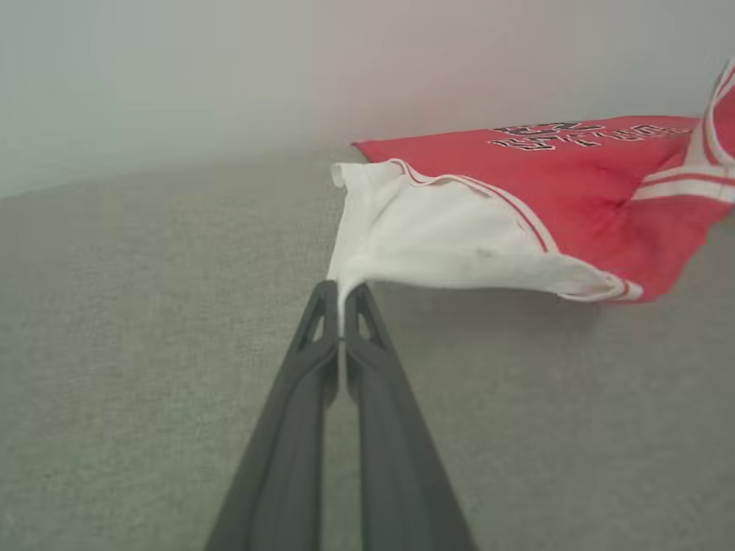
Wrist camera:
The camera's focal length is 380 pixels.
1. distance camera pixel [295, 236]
about 10.1 inches
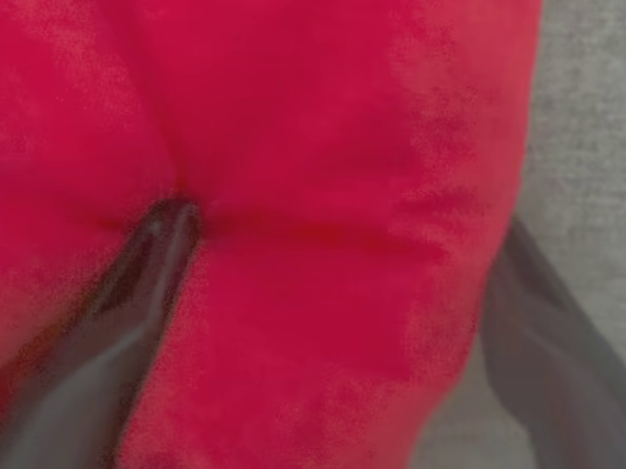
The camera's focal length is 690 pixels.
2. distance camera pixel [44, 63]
about 3.5 inches
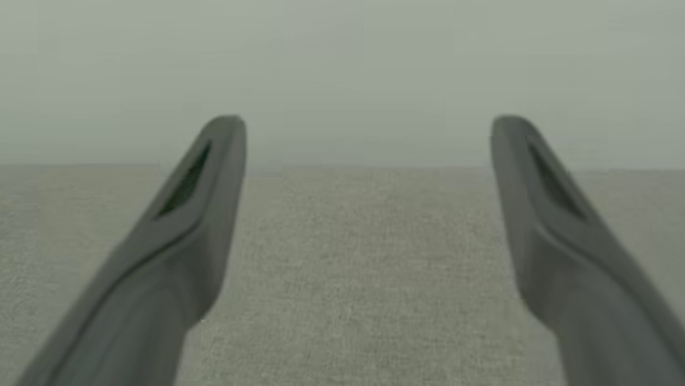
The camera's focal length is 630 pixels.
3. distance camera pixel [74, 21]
about 25.4 inches
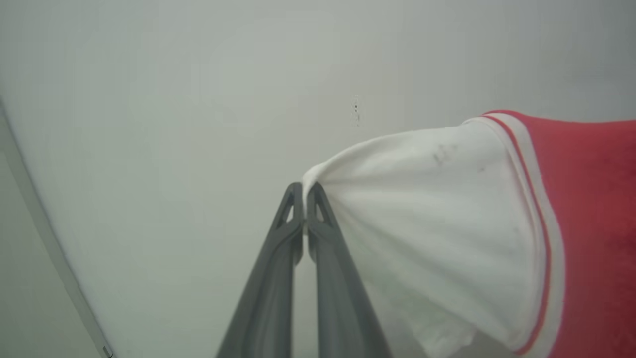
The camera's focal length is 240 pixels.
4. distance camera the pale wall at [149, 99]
about 21.3 inches
